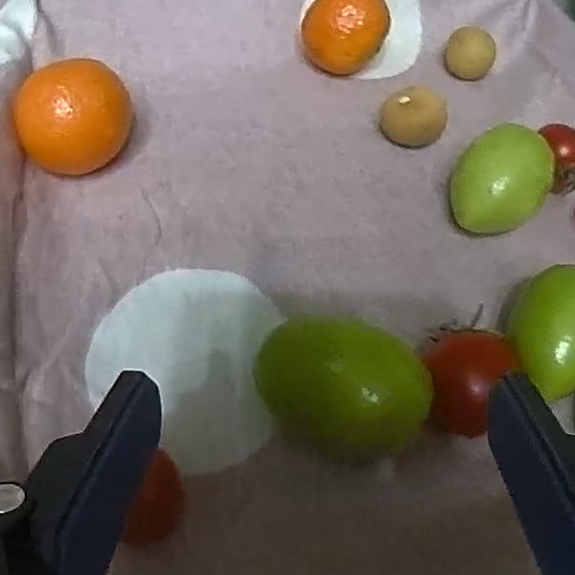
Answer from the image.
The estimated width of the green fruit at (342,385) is 0.048 metres.
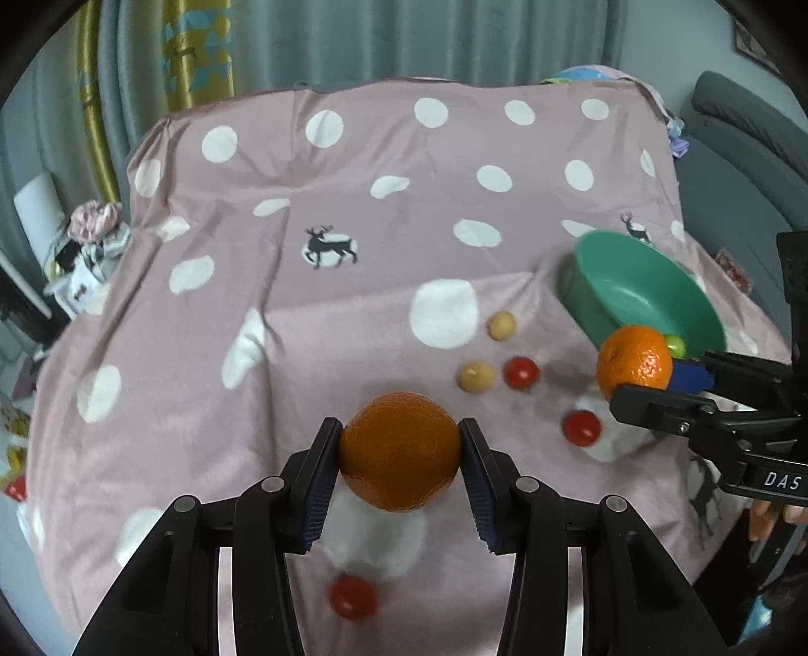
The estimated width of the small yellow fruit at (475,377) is 0.030 metres.
